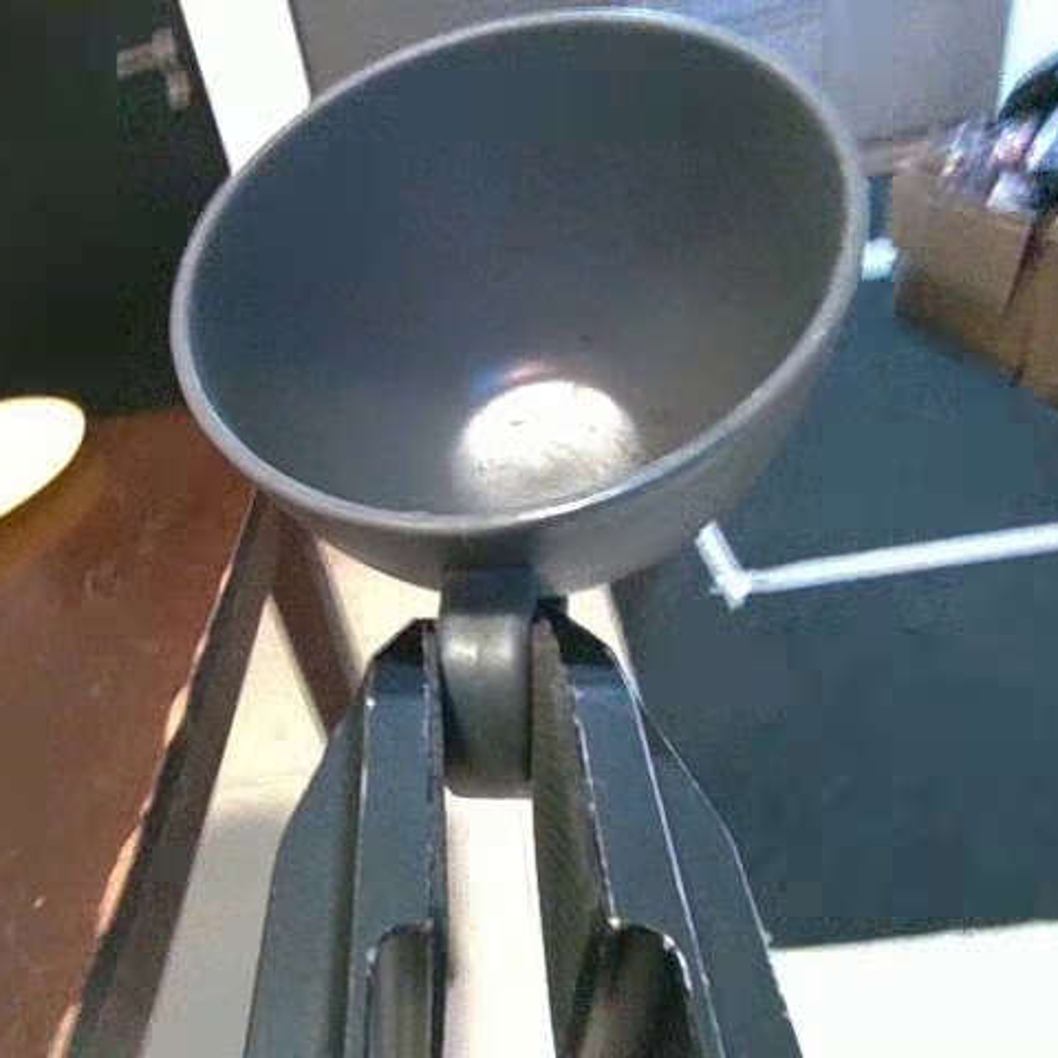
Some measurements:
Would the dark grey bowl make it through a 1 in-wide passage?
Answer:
No.
